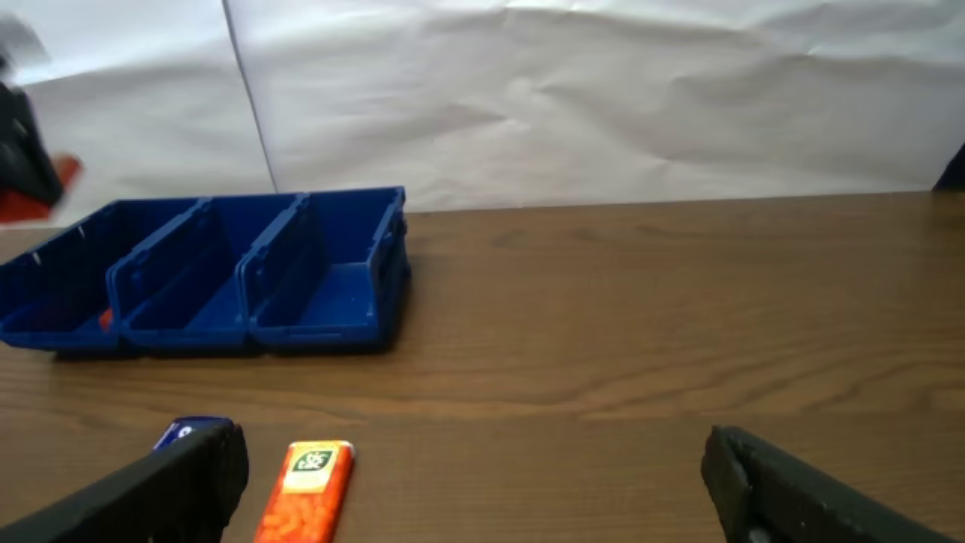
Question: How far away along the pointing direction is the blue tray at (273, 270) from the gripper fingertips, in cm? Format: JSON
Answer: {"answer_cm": 26.8}

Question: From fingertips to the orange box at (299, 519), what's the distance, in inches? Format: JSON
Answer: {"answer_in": 7.9}

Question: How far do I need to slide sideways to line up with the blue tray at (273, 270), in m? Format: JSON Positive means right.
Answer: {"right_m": -0.168}

